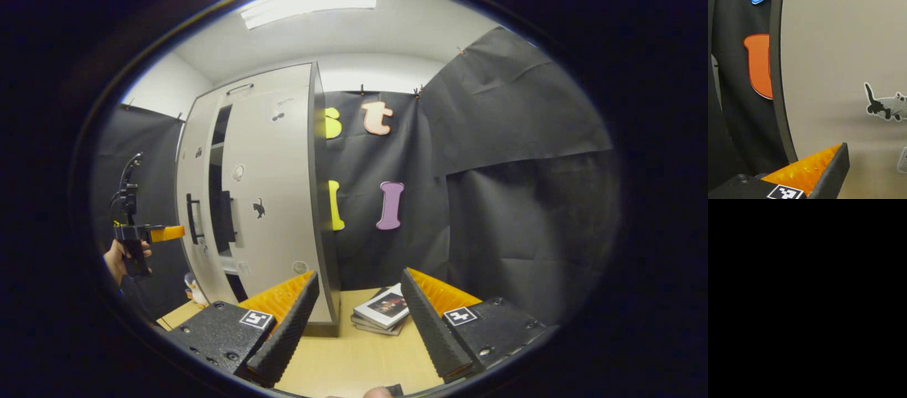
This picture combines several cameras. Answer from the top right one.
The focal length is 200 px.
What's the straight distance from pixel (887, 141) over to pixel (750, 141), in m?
0.879 m

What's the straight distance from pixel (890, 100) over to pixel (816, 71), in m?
0.081 m

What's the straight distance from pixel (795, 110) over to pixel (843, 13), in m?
0.129 m

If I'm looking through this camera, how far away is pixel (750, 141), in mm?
956 mm

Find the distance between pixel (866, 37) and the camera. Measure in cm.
16.9 cm

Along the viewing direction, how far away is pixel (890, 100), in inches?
6.9 in

